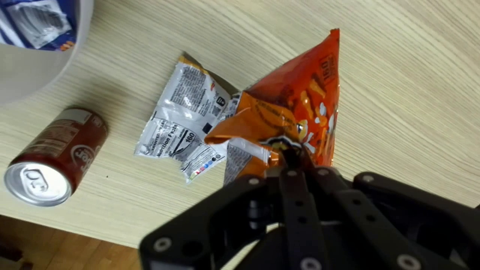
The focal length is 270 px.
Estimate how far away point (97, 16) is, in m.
0.270
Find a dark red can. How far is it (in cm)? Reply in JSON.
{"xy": [60, 150], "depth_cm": 25.1}
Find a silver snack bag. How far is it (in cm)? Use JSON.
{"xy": [187, 105], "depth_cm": 30.6}
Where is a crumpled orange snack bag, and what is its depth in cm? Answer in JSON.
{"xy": [317, 98], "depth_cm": 16.2}
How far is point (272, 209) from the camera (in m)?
0.122
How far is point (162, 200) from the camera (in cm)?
40.8
